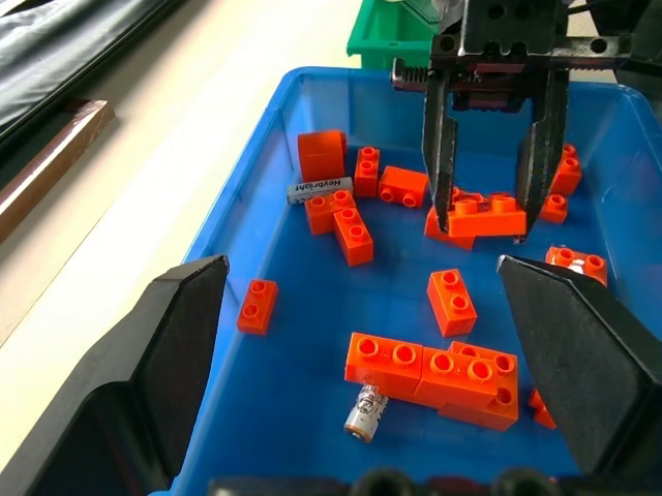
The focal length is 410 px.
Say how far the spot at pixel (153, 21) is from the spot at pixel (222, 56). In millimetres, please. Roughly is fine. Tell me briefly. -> approx 100mm
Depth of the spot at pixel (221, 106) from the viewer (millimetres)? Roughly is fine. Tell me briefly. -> 367mm, roughly.
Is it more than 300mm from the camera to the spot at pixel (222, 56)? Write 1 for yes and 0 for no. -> 1
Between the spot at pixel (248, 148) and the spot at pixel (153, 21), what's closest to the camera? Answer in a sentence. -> The spot at pixel (248, 148) is closer.
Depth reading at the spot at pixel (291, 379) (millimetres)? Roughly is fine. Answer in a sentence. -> It's 209mm away.
